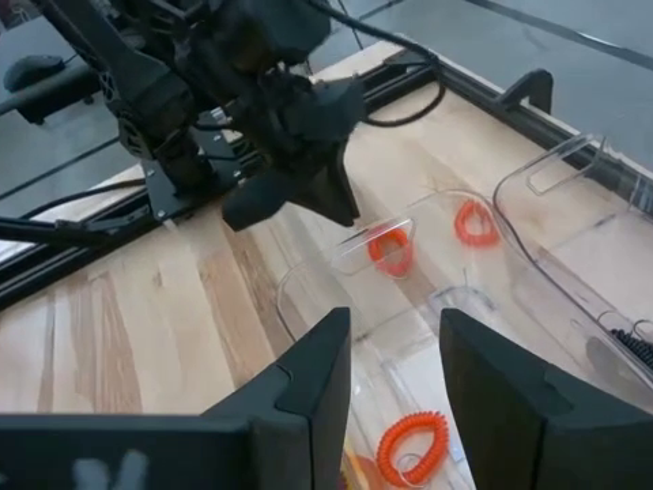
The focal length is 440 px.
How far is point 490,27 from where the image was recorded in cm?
254.5

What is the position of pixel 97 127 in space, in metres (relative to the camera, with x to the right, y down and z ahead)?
(-1.518, -0.782, 3.025)

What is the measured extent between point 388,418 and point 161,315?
0.276 metres

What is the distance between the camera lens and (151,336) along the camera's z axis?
0.469 m

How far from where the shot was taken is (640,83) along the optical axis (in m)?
1.853

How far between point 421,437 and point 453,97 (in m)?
0.443

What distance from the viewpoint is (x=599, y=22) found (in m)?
2.238

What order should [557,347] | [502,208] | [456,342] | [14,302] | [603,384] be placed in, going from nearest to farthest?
[456,342] < [603,384] < [557,347] < [502,208] < [14,302]

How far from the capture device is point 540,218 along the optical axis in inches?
16.29

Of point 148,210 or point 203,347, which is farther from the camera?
point 148,210

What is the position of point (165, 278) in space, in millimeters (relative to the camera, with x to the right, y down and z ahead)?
(-186, 39, 523)

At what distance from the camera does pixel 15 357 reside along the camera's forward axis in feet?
1.684

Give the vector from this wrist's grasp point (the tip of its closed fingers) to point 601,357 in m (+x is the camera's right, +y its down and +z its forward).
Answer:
(0.187, 0.064, 0.205)

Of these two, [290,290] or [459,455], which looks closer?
[459,455]

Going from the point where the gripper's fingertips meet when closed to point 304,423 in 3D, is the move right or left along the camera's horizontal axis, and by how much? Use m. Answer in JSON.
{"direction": "left", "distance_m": 0.020}

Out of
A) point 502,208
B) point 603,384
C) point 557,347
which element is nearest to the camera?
point 603,384

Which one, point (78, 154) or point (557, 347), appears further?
point (78, 154)

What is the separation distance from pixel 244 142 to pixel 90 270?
0.259m

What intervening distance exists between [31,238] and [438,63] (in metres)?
0.565

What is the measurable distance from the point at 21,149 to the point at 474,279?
11.890ft

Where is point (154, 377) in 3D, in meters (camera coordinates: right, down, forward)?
(-0.165, 0.128, 0.434)

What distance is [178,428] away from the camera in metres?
0.037

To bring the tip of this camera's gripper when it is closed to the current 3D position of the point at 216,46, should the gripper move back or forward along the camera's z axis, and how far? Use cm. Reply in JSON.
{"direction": "forward", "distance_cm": 19.9}

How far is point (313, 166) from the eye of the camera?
1.195ft

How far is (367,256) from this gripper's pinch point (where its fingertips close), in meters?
0.344

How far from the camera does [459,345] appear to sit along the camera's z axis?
0.088m

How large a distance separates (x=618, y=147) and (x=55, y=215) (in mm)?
711
